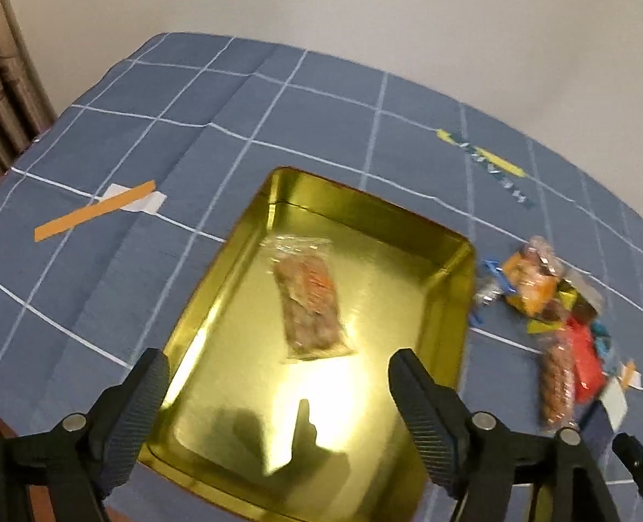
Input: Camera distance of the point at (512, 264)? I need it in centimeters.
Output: Roughly 30.6 centimeters.
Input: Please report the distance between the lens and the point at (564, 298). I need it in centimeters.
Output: It's 26.8 centimeters away.
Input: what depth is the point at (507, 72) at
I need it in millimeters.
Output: Maybe 384 millimeters.
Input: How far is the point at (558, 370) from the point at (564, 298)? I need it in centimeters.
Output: They're about 7.1 centimeters apart.
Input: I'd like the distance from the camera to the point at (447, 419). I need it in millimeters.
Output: It's roughly 74 millimeters from the lens.
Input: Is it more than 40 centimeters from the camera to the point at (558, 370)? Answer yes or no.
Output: No
